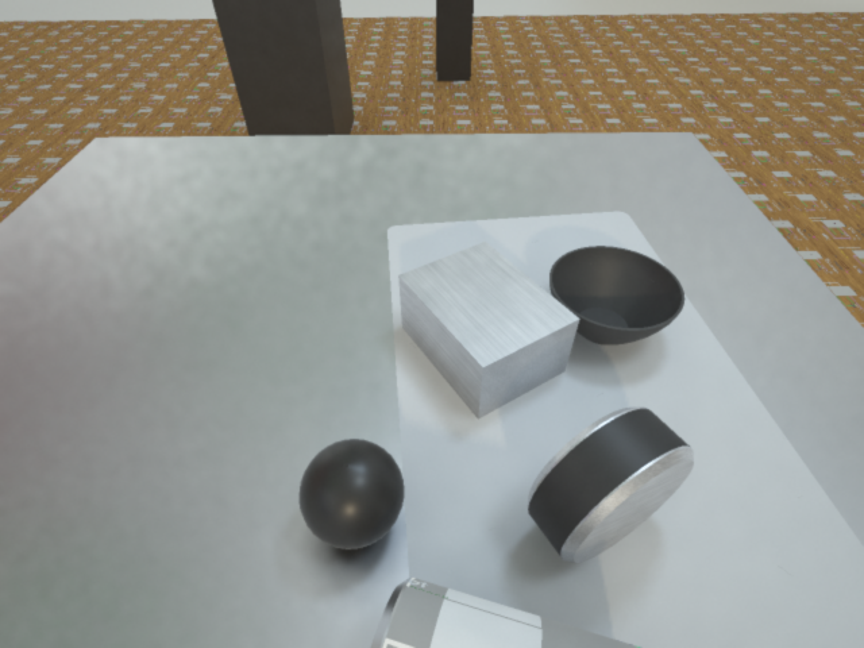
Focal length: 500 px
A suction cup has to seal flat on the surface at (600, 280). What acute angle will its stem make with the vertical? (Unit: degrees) around 55 deg
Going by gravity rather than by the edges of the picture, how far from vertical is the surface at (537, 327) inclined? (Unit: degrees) around 90 deg
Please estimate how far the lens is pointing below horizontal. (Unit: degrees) around 44 deg
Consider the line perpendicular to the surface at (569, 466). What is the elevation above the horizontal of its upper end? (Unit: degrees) around 49 deg
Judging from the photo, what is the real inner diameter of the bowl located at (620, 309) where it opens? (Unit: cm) around 9.3 cm
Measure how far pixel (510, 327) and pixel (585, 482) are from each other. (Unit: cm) around 12.3 cm
